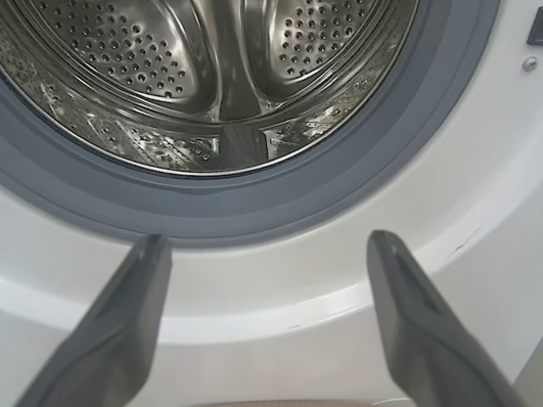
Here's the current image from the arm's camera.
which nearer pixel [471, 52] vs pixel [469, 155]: pixel [471, 52]
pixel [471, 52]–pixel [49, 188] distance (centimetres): 29.4
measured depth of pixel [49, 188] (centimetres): 35.1
